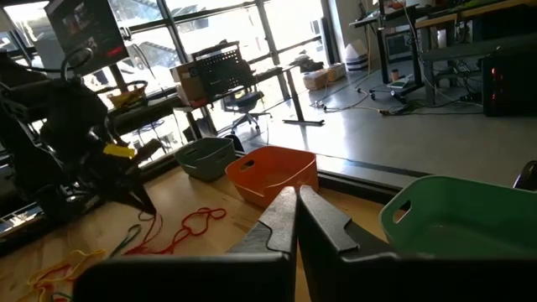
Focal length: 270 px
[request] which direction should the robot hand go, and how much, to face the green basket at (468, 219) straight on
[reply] right by 18.7 centimeters; down by 10.4 centimeters
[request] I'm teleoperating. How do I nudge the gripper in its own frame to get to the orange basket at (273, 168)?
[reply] left by 1.3 centimeters; down by 15.5 centimeters; forward by 37.6 centimeters
